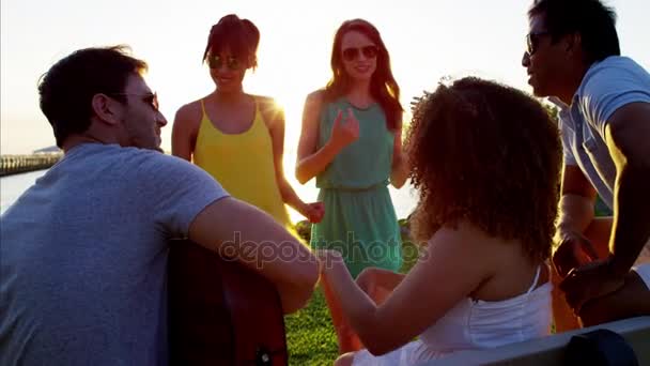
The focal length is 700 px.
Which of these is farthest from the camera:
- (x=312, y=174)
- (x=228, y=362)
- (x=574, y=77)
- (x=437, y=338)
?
(x=312, y=174)

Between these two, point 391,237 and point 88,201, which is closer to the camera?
point 88,201

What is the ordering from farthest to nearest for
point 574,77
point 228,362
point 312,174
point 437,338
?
1. point 312,174
2. point 574,77
3. point 437,338
4. point 228,362

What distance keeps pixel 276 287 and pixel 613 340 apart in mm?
839

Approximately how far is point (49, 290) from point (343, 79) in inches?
98.2

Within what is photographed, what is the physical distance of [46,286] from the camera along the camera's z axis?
176 cm

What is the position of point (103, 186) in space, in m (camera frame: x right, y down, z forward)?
(-0.58, 0.01, 1.81)

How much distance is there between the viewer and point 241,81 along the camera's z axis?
3.97m

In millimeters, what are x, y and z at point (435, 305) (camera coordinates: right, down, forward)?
(300, 332, 1893)

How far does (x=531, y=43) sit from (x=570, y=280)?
0.92 meters

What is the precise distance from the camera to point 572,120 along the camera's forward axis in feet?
8.47

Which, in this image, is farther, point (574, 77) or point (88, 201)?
point (574, 77)

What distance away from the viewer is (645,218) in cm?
202

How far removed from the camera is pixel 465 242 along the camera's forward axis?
75.1 inches

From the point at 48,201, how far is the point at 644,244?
5.55ft

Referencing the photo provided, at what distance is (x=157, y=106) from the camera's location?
7.55 feet

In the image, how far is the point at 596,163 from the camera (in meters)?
2.49

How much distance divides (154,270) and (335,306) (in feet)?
2.77

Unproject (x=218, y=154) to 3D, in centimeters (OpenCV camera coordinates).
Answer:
(-59, -16, 387)

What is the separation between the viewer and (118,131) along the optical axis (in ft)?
6.94

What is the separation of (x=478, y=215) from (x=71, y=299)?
1.09 metres

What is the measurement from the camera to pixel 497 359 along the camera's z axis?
1.57m

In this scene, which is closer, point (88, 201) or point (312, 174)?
point (88, 201)
